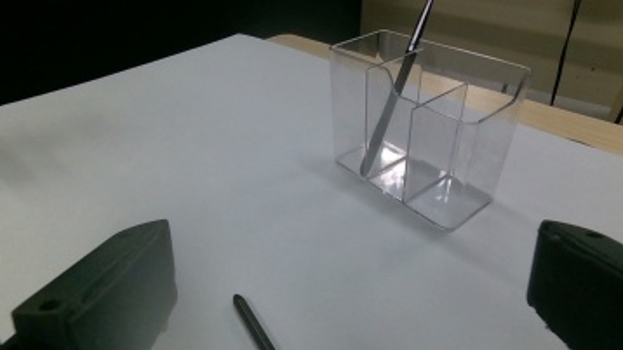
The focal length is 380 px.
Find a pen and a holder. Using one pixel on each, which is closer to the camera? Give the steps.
Pen: at (376, 141), depth ≈ 27.9 cm
Holder: at (437, 166), depth ≈ 24.3 cm
Comparison: 24.3 < 27.9
Closer: holder
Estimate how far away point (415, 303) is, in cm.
22.2
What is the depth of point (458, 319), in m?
0.21
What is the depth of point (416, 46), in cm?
27.8
